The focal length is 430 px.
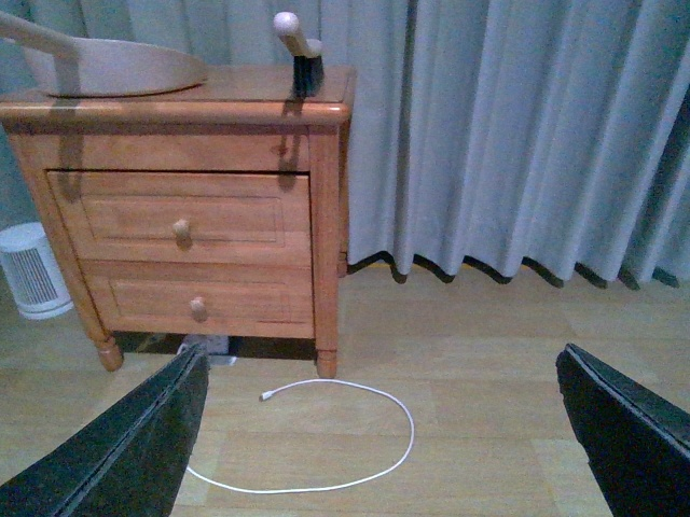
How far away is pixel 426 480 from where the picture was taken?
0.65 metres

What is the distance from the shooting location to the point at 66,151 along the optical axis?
22.69 inches

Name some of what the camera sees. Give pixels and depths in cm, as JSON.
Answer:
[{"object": "floor", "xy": [486, 354], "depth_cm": 89.0}]

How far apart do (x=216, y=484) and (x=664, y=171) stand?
3.430ft

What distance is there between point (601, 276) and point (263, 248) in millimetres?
834

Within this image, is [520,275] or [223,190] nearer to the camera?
[223,190]

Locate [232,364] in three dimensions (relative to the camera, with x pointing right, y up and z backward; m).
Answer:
(-0.225, -0.202, -0.856)

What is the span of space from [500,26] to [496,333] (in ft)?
2.01

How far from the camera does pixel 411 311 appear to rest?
1013 millimetres

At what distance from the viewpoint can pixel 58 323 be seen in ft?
3.22

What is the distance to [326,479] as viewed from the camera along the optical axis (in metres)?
0.65

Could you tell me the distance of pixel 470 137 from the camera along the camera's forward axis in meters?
0.87

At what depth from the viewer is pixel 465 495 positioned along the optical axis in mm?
628

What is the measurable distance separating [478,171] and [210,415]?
0.71 meters

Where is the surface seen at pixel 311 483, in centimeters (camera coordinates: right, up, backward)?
(-5.1, -33.1, -64.3)

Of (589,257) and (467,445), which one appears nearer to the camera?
(467,445)

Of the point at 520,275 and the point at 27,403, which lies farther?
the point at 520,275

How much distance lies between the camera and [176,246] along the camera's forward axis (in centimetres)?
64.8
